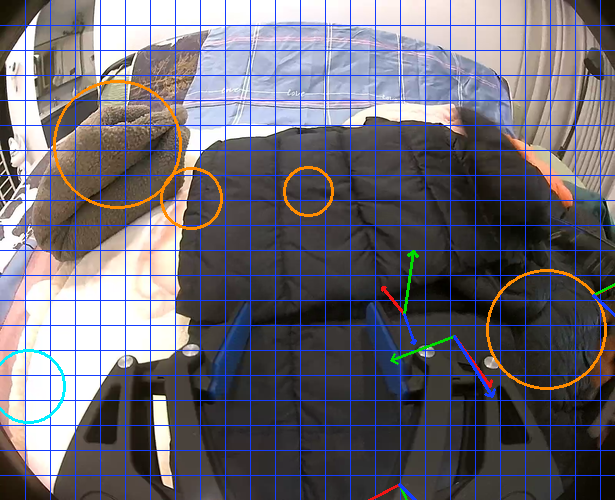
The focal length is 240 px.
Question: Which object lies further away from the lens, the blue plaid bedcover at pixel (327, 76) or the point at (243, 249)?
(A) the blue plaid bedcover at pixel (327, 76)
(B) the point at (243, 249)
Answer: A

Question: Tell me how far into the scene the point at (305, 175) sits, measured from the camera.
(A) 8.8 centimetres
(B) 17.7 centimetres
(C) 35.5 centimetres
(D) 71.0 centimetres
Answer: B

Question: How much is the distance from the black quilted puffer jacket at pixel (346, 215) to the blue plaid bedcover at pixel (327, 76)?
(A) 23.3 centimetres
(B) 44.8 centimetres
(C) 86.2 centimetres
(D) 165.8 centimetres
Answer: C

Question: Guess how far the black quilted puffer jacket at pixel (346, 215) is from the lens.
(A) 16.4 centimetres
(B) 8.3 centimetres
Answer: A

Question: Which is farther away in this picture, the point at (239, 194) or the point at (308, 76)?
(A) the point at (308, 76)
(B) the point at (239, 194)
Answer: A

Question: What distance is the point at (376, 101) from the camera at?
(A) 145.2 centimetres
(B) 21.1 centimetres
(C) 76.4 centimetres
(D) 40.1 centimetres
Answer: C

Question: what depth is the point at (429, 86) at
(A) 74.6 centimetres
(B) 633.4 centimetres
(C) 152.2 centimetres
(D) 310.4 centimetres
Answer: A

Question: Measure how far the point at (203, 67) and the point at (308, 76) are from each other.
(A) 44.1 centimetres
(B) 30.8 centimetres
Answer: A

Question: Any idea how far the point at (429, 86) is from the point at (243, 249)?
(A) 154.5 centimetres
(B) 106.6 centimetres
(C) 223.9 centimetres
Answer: B

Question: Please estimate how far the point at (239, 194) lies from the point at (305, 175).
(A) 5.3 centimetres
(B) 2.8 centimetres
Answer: A

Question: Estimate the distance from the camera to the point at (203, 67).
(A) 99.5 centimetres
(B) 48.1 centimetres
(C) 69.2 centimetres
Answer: C

